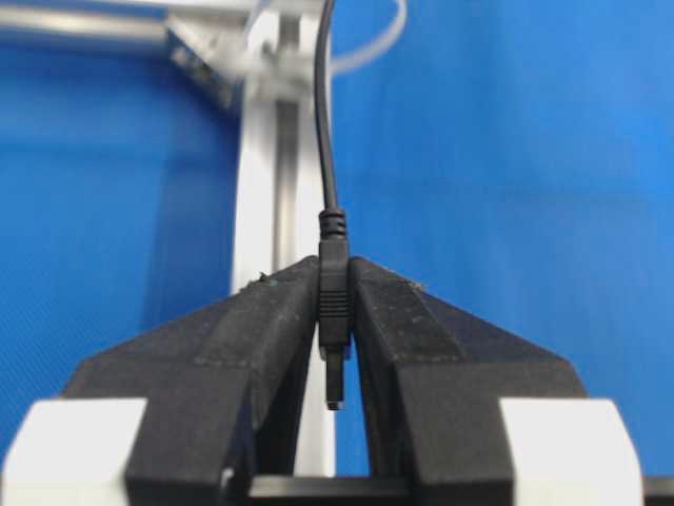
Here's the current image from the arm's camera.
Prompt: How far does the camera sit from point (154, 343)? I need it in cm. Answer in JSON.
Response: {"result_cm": 8.4}

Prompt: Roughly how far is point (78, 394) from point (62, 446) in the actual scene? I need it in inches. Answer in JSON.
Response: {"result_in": 0.3}

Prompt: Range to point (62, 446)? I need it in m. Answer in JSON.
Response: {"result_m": 0.064}

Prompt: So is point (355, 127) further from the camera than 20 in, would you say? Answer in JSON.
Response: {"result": false}

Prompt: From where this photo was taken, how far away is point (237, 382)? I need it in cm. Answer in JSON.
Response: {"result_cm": 7.2}

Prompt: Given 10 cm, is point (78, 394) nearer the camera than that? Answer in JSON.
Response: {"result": true}

